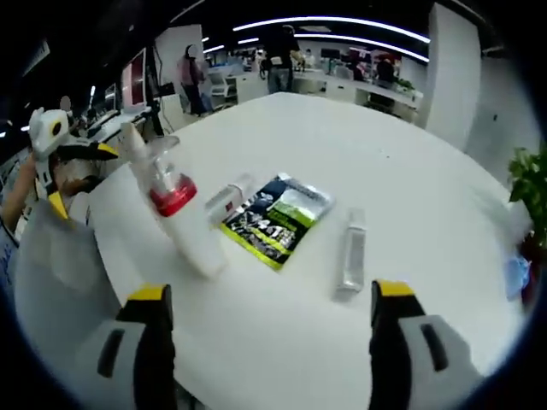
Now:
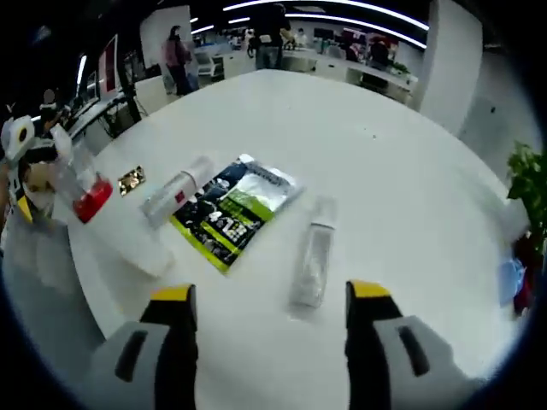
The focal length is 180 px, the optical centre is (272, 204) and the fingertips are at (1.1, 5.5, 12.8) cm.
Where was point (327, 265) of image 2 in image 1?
[365, 259]
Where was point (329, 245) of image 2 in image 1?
[365, 244]
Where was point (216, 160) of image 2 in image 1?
[257, 176]
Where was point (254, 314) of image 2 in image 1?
[305, 304]
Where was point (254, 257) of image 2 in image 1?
[301, 257]
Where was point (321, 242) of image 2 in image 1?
[359, 241]
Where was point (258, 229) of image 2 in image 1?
[303, 234]
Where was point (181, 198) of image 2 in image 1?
[230, 208]
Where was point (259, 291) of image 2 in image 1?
[308, 284]
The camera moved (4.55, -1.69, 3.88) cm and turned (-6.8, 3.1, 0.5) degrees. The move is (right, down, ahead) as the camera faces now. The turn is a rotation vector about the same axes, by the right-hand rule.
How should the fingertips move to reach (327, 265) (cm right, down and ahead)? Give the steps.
Same point in image 1: (365, 259)
Lens distortion: too large to triangulate
Estimated depth ≈ 15.2 cm
Right of the camera ≈ 5.1 cm
Down from the camera ≈ 5.6 cm
Offset = (right, down, depth) - fingertips = (5.1, 5.6, 15.2) - (1.1, 5.5, 12.8) = (4.0, 0.1, 2.4) cm
If I closed now, would that point be between the fingertips? no
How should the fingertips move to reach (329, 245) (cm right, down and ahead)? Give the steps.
Same point in image 1: (365, 244)
Lens distortion: too large to triangulate
Estimated depth ≈ 16.2 cm
Right of the camera ≈ 5.5 cm
Down from the camera ≈ 4.0 cm
Offset = (right, down, depth) - fingertips = (5.5, 4.0, 16.2) - (1.1, 5.5, 12.8) = (4.4, -1.5, 3.4) cm
If I closed now, would that point be between the fingertips? no
